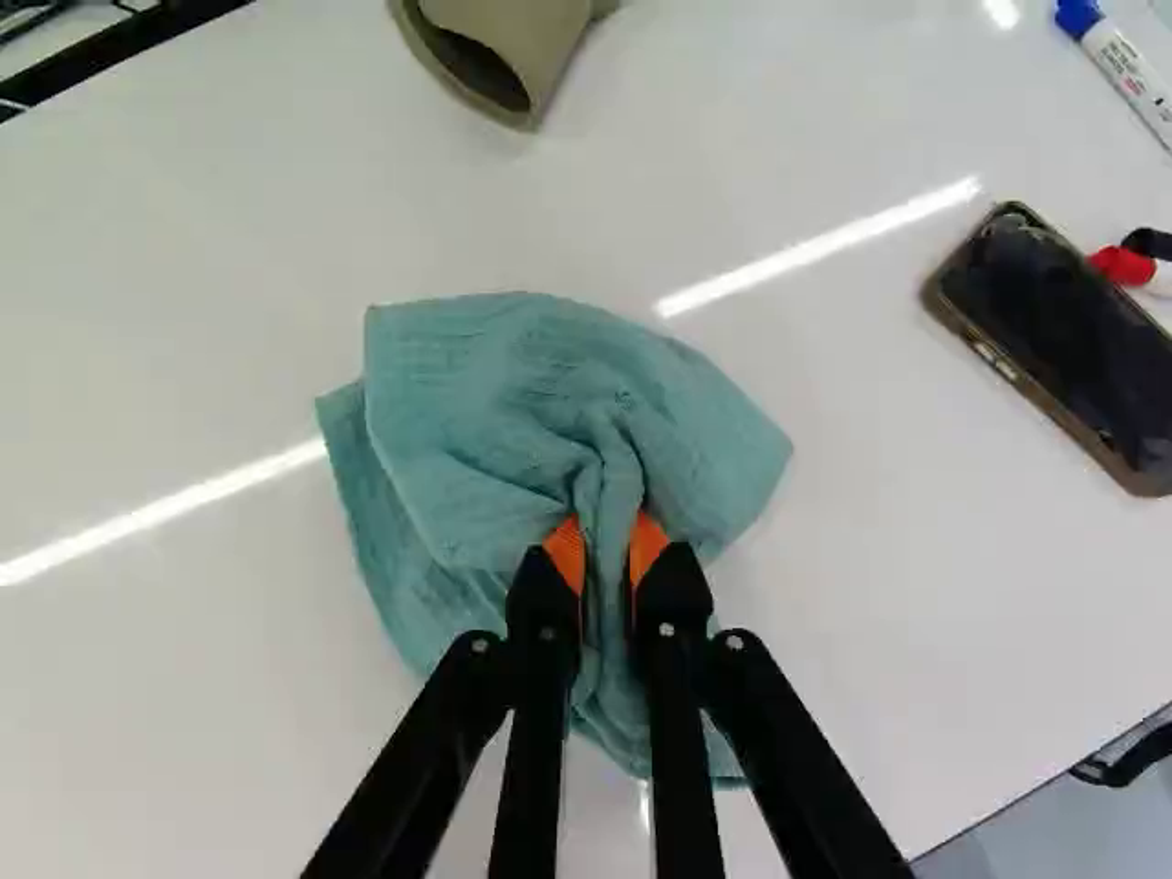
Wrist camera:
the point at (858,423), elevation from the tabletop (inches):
0.0
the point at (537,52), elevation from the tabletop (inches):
1.1
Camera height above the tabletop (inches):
8.7
